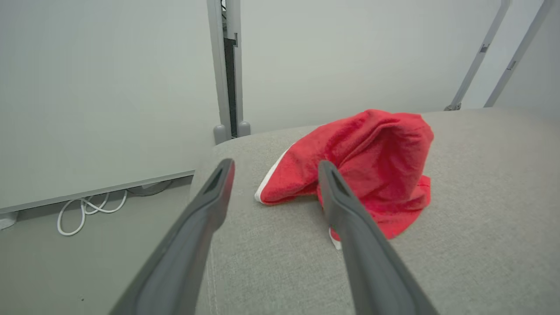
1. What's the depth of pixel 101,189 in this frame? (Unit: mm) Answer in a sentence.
The camera sees pixel 101,189 at a depth of 658 mm.
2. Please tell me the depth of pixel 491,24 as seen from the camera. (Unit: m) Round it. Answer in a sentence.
In this image, the depth of pixel 491,24 is roughly 0.81 m.
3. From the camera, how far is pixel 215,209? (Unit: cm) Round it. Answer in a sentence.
The z-distance from the camera to pixel 215,209 is 8 cm.
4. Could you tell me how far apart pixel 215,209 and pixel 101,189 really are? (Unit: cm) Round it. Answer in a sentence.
A straight line from pixel 215,209 to pixel 101,189 would be 79 cm long.
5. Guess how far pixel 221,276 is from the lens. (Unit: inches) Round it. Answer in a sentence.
Pixel 221,276 lies at roughly 9 in from the camera.
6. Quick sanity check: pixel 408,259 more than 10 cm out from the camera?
Yes
